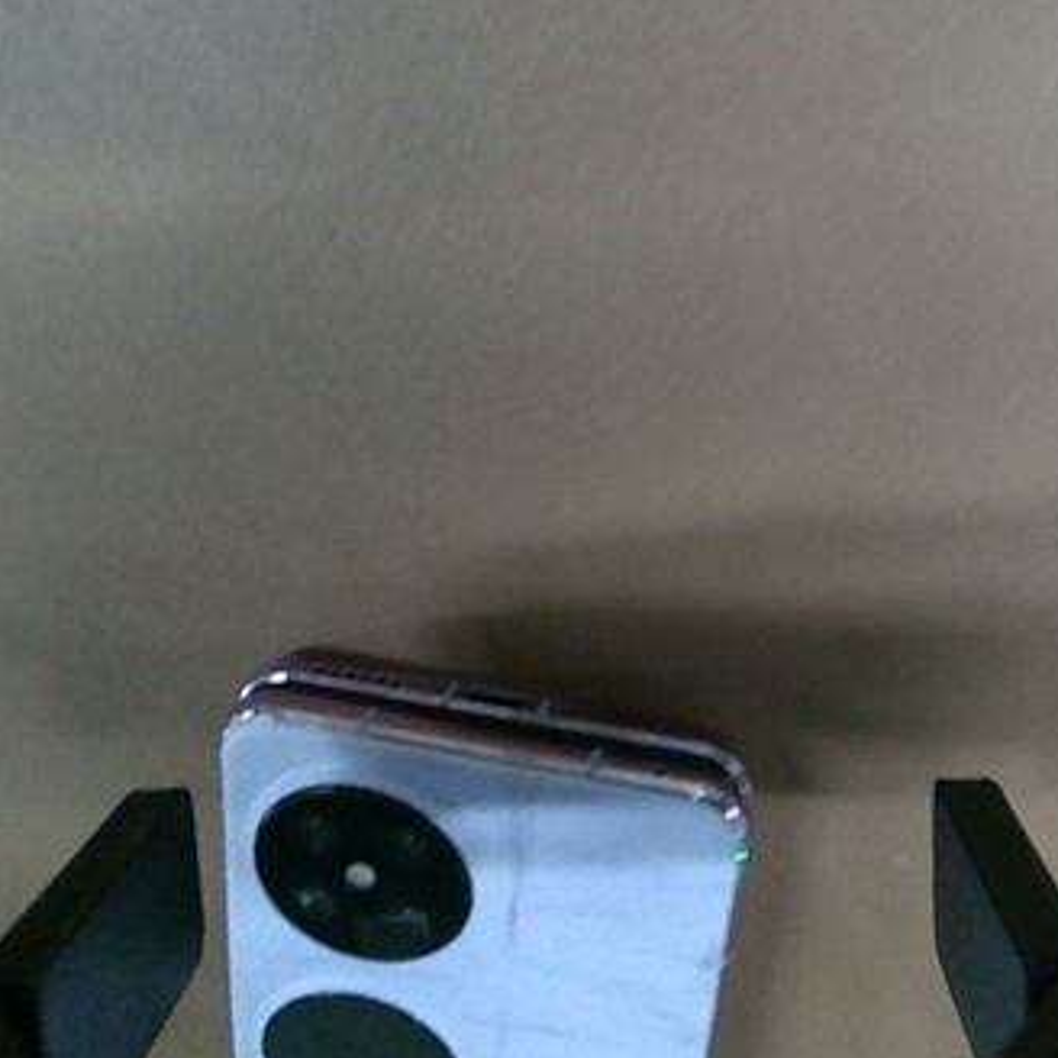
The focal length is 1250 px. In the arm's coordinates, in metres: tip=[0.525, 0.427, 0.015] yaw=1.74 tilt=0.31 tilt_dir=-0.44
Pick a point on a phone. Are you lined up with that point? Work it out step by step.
Phone: pixel (479, 927)
Going straight down, the gripper lands at: (572, 788)
Error right in the picture ≈ -0.014 m
Error up in the picture ≈ -0.025 m
Picture right, in the arm's axes = (cos(yaw), sin(yaw)) = (cos(1.74), sin(1.74)) = (-0.168, 0.986)
Picture up, in the arm's axes = (-sin(yaw), cos(yaw)) = (-0.986, -0.168)
Move = error right · picture right + error up · picture up = -0.014 · (-0.168, 0.986) + (-0.025) · (-0.986, -0.168) = (0.027, -0.010) m
Target = tip + move = (0.525, 0.427) + (0.027, -0.010) = (0.552, 0.417) m
Distance to move = √(0.027² + (-0.010)²) = 0.029 m
Lined up (within 0.02 m)? 0.029 ≥ 0.02, so no
